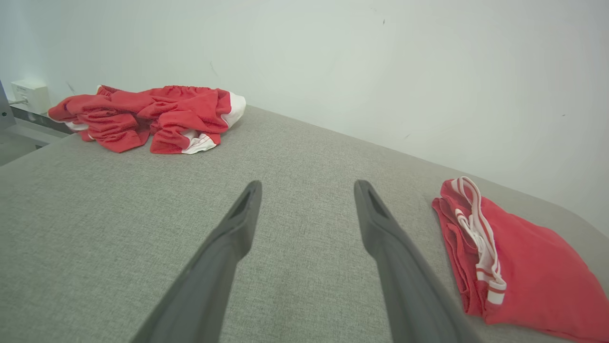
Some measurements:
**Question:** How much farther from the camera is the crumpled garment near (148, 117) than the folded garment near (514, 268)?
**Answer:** Approx. 6.0 cm

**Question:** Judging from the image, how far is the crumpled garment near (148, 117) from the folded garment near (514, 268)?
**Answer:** Approx. 45.9 cm

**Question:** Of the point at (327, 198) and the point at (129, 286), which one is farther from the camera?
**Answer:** The point at (327, 198)

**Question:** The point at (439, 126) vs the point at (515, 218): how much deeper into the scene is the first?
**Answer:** Approx. 35.0 cm

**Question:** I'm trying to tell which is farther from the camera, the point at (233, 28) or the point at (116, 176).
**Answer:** The point at (233, 28)

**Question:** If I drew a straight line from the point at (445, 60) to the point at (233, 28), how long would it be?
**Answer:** Approx. 53.3 cm

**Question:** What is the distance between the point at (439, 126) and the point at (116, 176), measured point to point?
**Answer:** Approx. 71.7 cm

